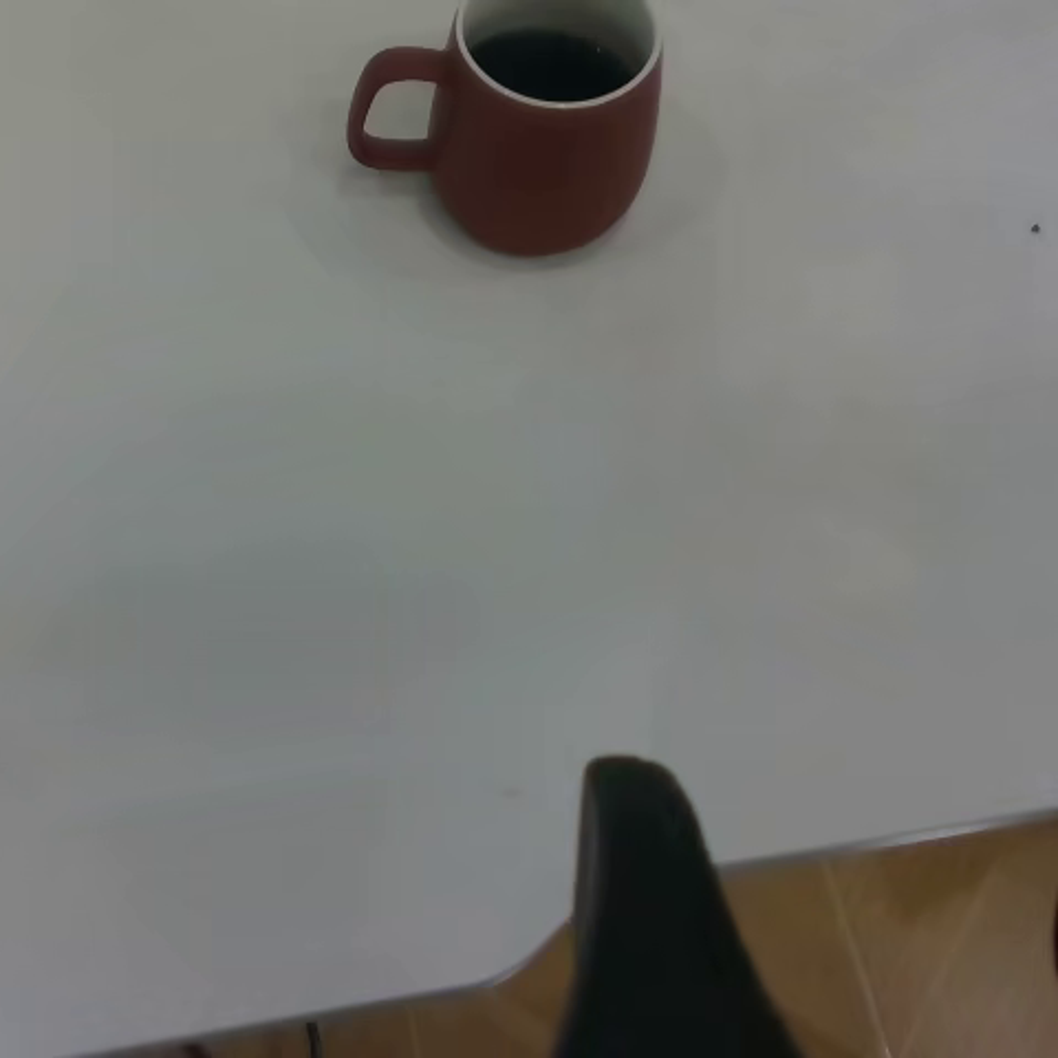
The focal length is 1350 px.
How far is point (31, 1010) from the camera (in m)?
0.44
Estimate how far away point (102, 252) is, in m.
0.57
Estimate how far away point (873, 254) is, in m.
0.57
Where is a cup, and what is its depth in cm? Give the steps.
Pixel: (543, 135)
Endpoints: (347, 128), (655, 128)
Apparent span = 655 - 347 = 308 px
Real span ≈ 12.4 cm
Depth = focal length * real span / apparent span = 1350 * 12.4 / 308 = 54.4 cm
